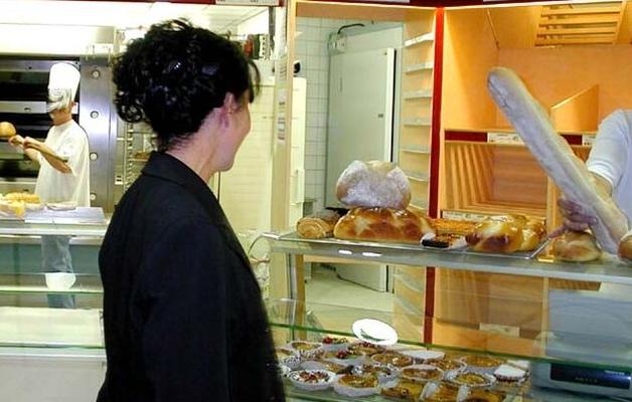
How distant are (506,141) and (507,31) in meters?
0.90

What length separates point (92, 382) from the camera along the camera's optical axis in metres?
2.20

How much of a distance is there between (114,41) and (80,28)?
0.23 m

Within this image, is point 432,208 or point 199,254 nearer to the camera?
point 199,254

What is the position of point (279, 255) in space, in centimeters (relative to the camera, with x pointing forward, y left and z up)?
(220, 10, -15)

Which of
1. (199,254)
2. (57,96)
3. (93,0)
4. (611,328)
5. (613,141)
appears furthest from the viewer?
(57,96)

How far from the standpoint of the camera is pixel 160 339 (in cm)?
111

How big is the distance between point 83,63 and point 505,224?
159 inches

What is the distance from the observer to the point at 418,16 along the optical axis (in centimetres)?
423

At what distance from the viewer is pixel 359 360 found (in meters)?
1.90

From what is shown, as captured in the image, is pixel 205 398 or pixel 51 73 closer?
pixel 205 398

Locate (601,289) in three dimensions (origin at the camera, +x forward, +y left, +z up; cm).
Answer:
(158, -56, -17)

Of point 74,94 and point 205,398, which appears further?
point 74,94

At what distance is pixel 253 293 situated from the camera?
1.22 m

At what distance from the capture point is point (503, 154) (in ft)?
15.8

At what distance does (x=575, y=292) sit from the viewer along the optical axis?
1.57 m

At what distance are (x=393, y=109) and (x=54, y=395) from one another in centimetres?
502

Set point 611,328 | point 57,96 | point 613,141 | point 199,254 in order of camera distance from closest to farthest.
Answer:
1. point 199,254
2. point 611,328
3. point 613,141
4. point 57,96

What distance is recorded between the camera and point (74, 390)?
7.22 ft

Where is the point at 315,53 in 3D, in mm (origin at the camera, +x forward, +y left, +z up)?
(7633, 5, 1387)

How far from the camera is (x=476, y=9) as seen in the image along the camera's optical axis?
4355 millimetres

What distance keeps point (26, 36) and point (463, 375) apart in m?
4.08

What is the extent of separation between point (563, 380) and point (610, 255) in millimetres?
260
